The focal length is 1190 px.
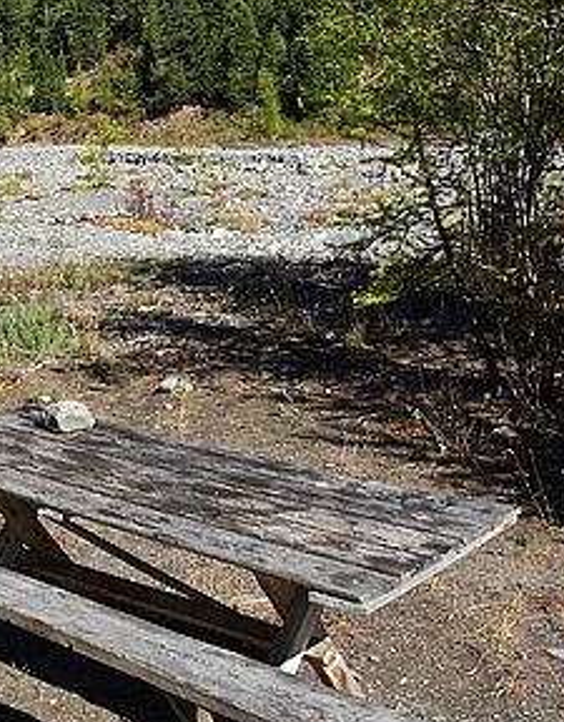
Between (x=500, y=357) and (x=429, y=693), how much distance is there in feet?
15.4

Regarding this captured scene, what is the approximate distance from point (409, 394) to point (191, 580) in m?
3.54

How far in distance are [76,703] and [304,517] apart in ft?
4.37

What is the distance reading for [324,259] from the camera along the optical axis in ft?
51.5

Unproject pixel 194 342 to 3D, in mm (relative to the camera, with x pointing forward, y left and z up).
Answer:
(10803, 795, 172)

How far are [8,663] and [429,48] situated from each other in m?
4.62

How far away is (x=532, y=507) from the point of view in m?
6.88

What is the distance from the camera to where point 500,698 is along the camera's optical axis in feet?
16.1

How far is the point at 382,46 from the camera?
7685mm

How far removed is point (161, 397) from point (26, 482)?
4.35 m

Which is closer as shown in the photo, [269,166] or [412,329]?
[412,329]

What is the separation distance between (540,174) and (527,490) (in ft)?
7.24

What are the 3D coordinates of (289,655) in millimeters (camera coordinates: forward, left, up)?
(4233, -20, -1012)

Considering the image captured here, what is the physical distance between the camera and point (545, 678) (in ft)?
16.6

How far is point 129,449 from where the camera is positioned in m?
5.23

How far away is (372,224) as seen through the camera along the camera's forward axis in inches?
320

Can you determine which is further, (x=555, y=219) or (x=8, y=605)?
(x=555, y=219)

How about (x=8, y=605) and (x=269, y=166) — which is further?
(x=269, y=166)

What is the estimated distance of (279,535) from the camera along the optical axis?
4.23 metres

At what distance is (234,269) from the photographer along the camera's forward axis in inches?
592

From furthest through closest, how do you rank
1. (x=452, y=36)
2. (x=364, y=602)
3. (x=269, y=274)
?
(x=269, y=274)
(x=452, y=36)
(x=364, y=602)

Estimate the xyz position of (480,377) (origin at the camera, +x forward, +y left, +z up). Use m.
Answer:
(9.54, -1.53, -0.12)

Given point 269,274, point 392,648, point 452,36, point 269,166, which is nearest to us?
point 392,648
